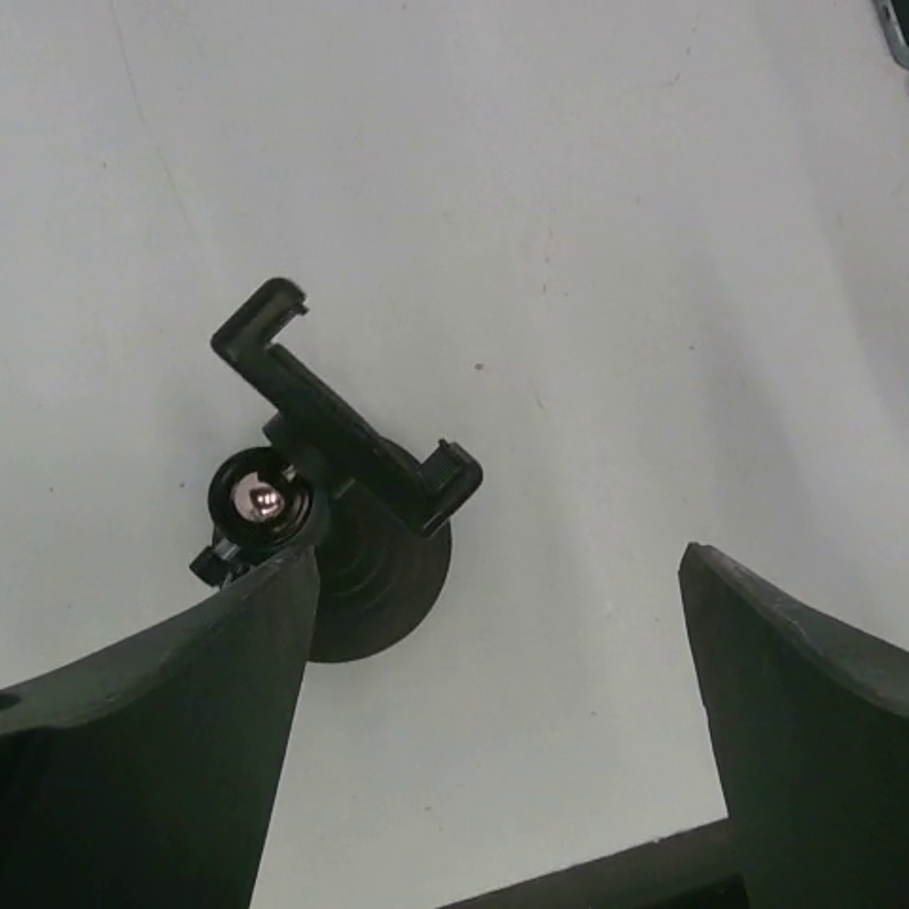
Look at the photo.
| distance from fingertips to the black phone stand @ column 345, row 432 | 7 cm. |
